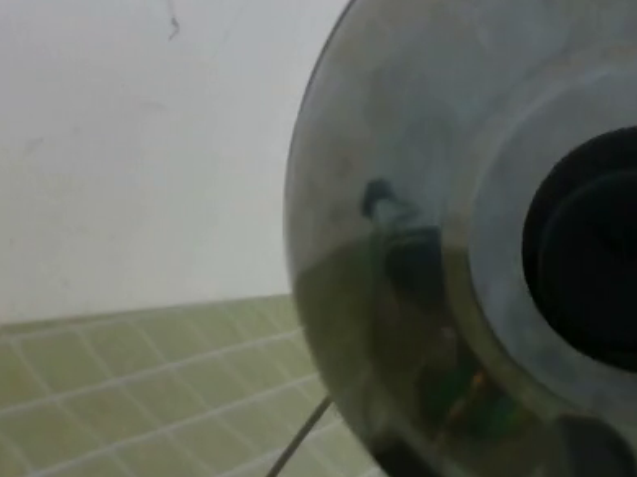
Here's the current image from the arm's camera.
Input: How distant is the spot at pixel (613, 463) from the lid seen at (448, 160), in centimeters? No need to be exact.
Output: About 8cm apart.
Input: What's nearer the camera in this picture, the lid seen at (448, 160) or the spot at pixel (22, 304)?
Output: The nearer one is the lid seen at (448, 160).
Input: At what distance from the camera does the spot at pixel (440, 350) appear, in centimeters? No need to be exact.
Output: 16cm, roughly.
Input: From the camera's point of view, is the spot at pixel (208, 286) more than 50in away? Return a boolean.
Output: False
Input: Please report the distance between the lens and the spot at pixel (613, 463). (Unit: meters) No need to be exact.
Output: I'd estimate 0.10m.
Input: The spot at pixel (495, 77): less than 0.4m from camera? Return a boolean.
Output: True
